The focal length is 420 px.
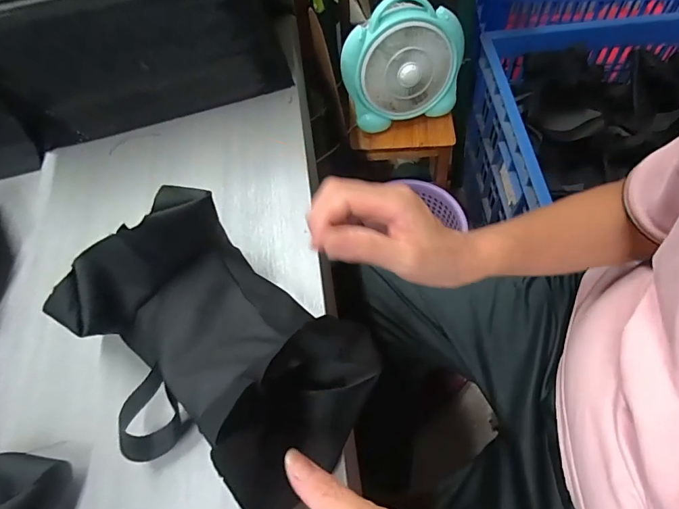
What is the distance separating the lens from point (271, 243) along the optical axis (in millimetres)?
441

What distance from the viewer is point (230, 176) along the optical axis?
49.3cm

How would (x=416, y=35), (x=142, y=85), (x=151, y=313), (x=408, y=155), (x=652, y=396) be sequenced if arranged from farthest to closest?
(x=408, y=155) > (x=416, y=35) > (x=142, y=85) > (x=151, y=313) > (x=652, y=396)

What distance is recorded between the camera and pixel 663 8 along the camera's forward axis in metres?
1.02

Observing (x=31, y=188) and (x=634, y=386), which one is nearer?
(x=634, y=386)

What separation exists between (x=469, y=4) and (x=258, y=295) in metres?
0.97

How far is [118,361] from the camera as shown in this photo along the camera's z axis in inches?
16.08

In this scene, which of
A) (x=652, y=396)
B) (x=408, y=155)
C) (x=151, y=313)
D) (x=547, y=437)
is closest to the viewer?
(x=652, y=396)

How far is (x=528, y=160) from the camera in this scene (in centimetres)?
74.9

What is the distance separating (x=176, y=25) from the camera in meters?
0.43

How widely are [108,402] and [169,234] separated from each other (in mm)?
161

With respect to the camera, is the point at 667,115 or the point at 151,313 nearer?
the point at 151,313

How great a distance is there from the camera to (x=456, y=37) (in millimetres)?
743

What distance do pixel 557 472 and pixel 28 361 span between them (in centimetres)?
50.4

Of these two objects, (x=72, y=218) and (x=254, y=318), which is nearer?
(x=254, y=318)

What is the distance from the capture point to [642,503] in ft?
0.92

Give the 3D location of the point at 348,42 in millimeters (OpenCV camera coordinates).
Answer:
(19, -377, 737)

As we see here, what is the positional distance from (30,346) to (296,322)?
0.26 meters

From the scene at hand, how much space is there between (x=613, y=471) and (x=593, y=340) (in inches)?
4.48

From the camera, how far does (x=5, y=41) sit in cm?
41.1

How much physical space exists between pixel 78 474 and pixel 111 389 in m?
0.07

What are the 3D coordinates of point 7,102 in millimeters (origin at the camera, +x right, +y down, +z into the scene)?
(-343, -161, 478)

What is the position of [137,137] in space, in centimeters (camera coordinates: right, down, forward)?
(-23.8, -14.2, 53.2)
